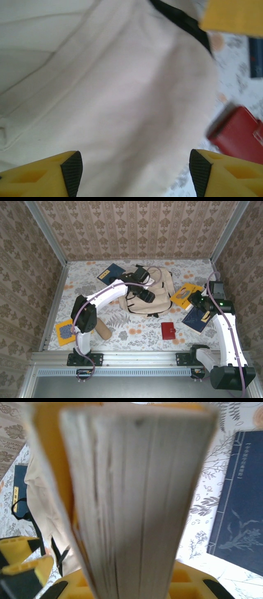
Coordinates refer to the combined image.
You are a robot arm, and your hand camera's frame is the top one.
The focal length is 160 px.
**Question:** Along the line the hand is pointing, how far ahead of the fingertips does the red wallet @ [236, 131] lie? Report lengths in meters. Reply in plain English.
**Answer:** Approximately 0.122 meters.

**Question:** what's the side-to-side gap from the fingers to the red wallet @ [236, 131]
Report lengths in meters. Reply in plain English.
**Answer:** My estimate is 0.152 meters to the right.

